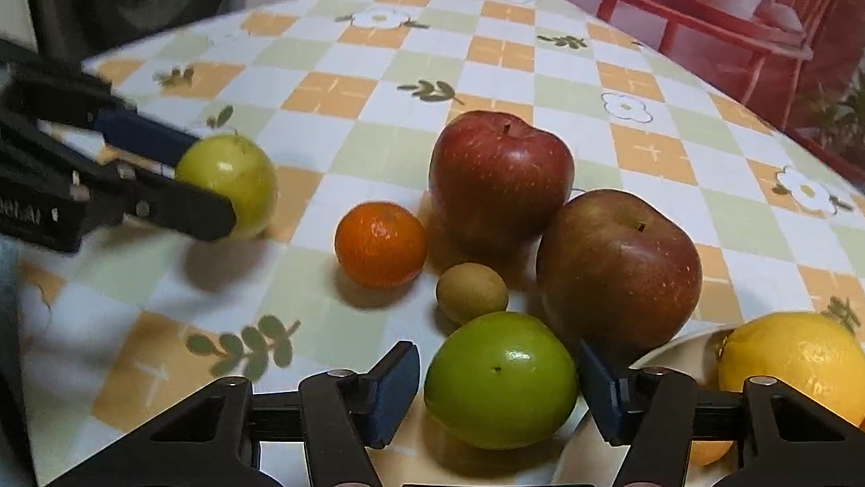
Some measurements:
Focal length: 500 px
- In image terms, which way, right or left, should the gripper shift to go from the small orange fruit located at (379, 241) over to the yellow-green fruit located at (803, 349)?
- right
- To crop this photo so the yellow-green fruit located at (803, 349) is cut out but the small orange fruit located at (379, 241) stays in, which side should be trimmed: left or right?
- right
